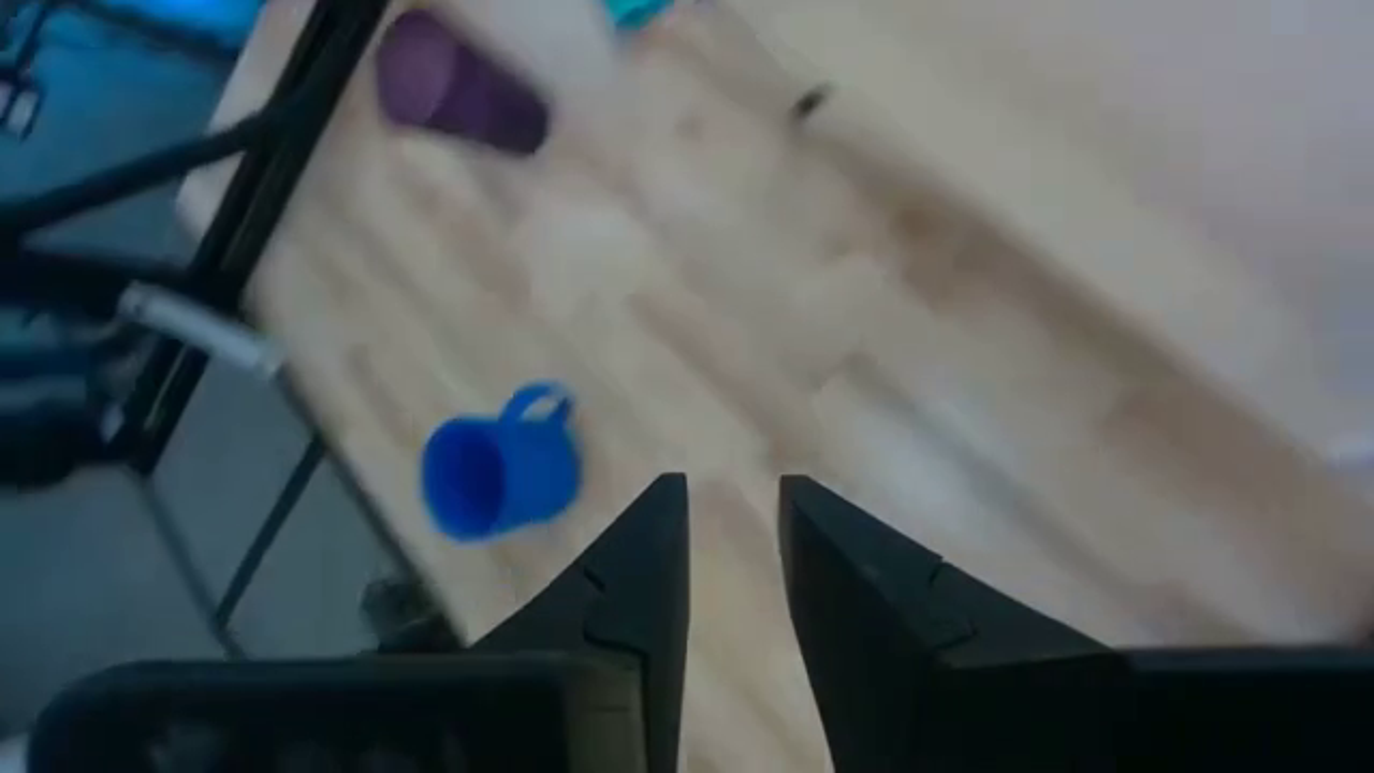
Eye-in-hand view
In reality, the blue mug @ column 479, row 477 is 7.3 cm wide.
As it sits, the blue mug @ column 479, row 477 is 9.4 cm tall.
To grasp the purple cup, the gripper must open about 6.3 cm.
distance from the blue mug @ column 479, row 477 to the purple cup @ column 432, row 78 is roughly 28.6 cm
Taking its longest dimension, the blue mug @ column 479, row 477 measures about 11.2 cm.
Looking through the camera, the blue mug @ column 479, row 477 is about 53.7 cm away.
